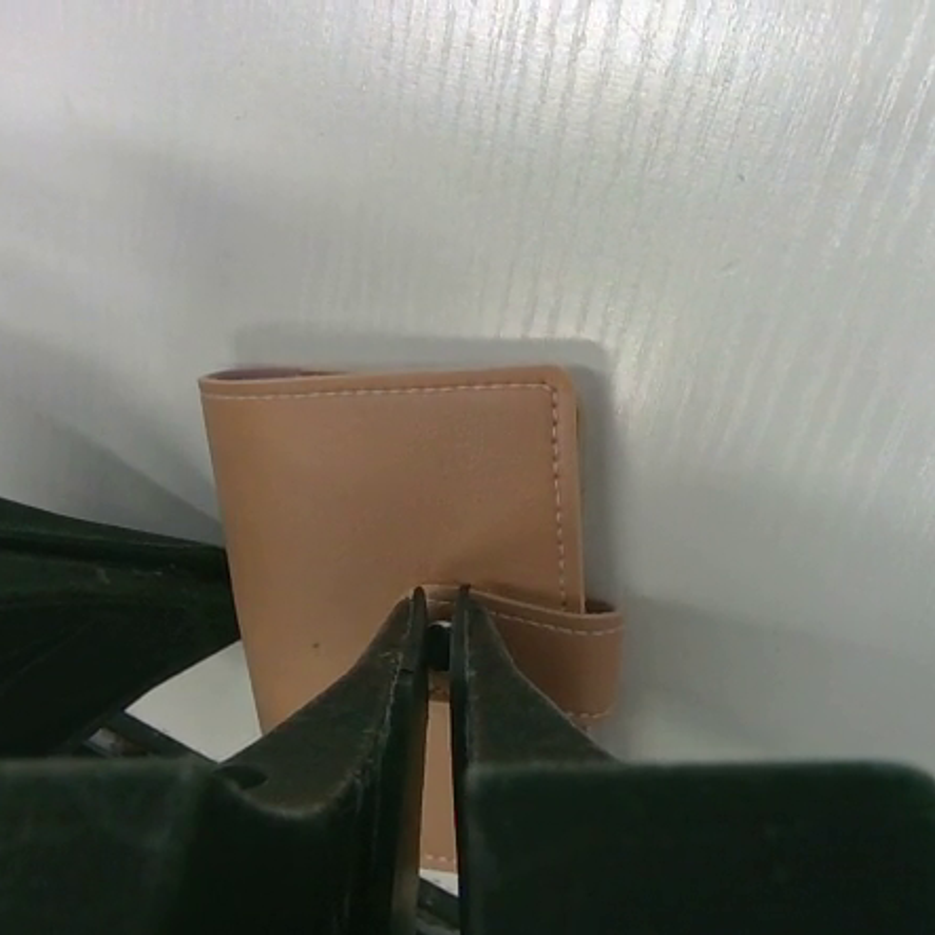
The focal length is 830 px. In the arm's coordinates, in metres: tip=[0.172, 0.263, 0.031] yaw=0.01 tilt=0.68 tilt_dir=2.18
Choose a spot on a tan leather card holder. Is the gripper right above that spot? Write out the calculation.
Tan leather card holder: at (370, 486)
Where the gripper would land: (486, 580)
Error right in the image ≈ -0.016 m
Error up in the image ≈ 0.022 m
Image right, in the arm's axes = (cos(yaw), sin(yaw)) = (cos(0.01), sin(0.01)) = (1.000, 0.010)
Image up, in the arm's axes = (-sin(yaw), cos(yaw)) = (-0.010, 1.000)
Move = error right × image right + error up × image up = -0.016 × (1.000, 0.010) + 0.022 × (-0.010, 1.000) = (-0.016, 0.022) m
New position = tip + move = (0.172, 0.263) + (-0.016, 0.022) = (0.156, 0.285) m
Length of the move = √((-0.016)² + 0.022²) = 0.027 m
Lined up (within 0.02 m)? 0.027 ≥ 0.02, so no
